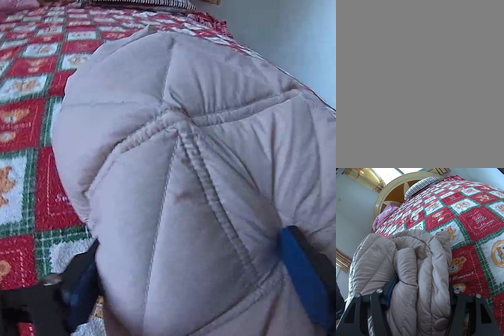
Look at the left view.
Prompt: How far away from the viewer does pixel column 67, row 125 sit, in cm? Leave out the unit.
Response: 13.1

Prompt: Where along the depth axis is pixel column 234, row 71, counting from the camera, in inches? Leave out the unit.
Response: 5.3

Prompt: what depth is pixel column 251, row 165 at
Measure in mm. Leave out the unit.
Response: 115

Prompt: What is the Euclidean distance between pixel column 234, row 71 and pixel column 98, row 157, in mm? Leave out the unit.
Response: 95

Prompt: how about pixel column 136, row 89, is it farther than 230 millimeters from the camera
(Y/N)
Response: N

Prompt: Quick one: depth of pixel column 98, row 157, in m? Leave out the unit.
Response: 0.111

